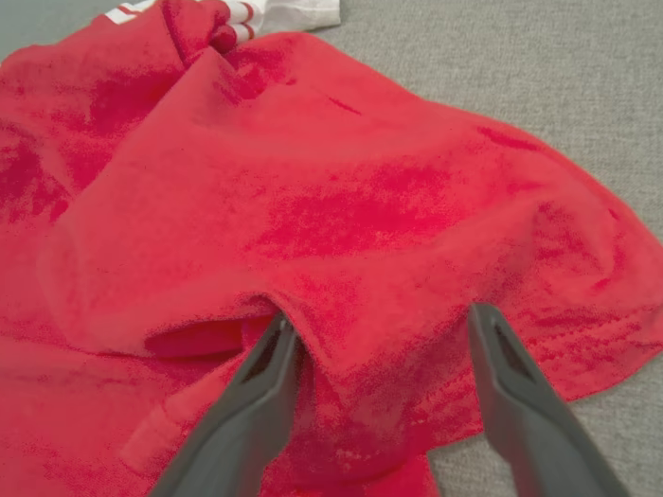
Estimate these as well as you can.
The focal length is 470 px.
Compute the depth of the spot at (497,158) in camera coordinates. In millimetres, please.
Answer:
Approximately 147 millimetres.
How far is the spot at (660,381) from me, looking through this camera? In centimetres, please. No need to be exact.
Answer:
Approximately 12 centimetres.
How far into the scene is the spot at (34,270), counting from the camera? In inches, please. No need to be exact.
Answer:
Approximately 7 inches.
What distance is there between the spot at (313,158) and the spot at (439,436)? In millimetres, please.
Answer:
Approximately 99 millimetres.
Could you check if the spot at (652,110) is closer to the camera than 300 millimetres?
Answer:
Yes.
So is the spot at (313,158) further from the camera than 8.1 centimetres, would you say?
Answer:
Yes.
